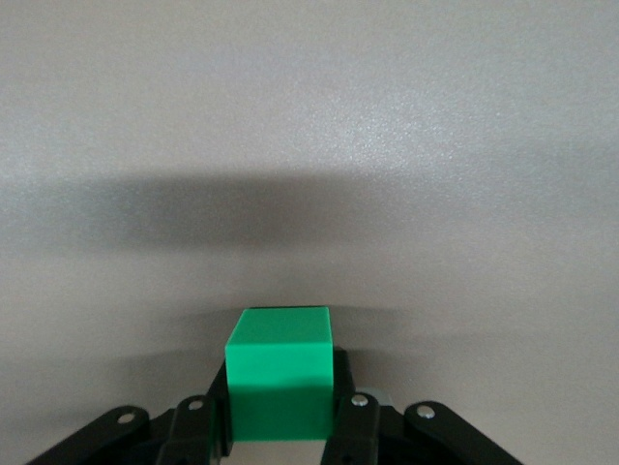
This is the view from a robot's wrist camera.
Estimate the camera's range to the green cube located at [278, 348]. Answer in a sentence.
Looking through the camera, the green cube located at [278, 348] is about 0.124 m away.
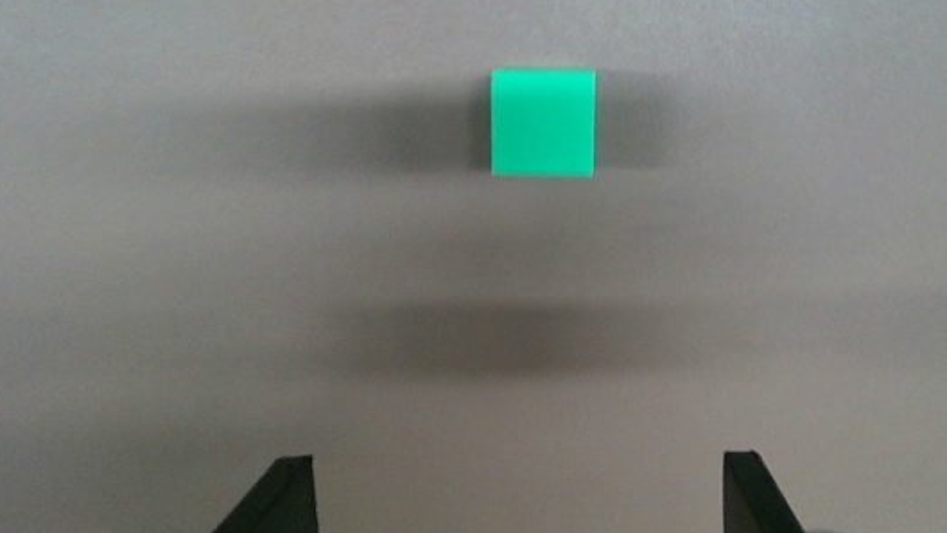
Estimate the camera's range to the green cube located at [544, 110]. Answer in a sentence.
Looking through the camera, the green cube located at [544, 110] is about 0.241 m away.
